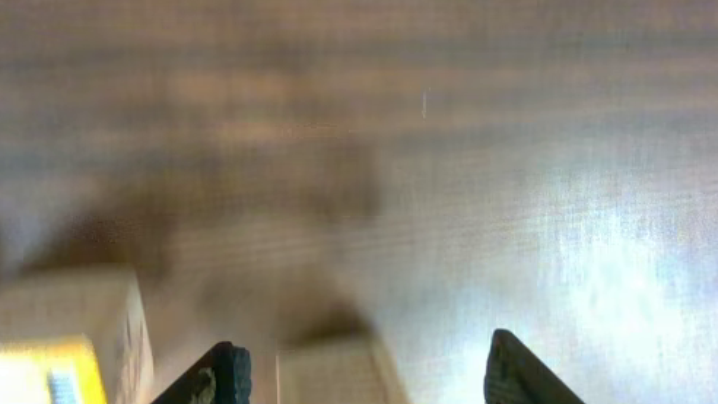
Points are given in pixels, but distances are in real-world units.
The vector from the spot at (212,158) to the spot at (536,393) has a length of 8.0 cm.
From the look of it, the spot at (480,113) is 11.6 cm from the camera.
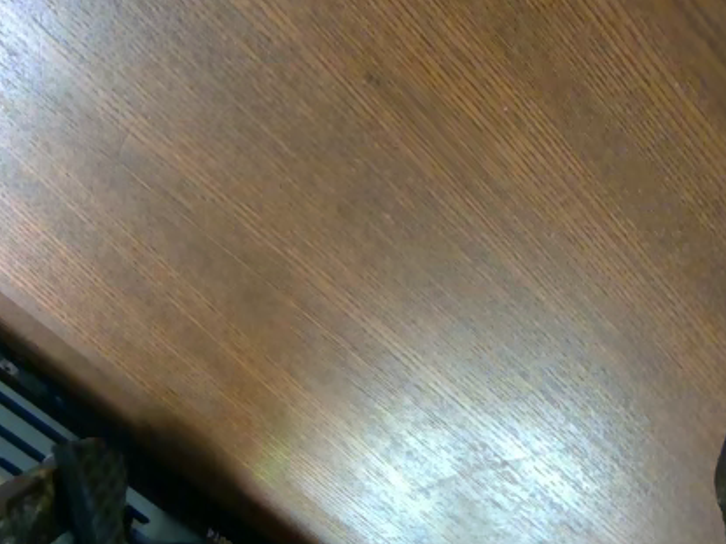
The vector from the spot at (55,266) to the spot at (408,135) has a length of 18.1 cm.
From the look of it, the spot at (231,336) is 28.3 cm from the camera.
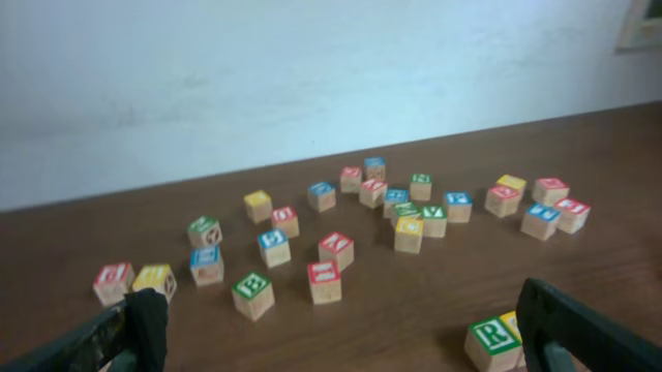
The vector from the spot at (506,138) to the spot at (23,267) has a length of 83.0 cm.
From the look of it, the spot at (23,267) is 43.3 cm from the camera.
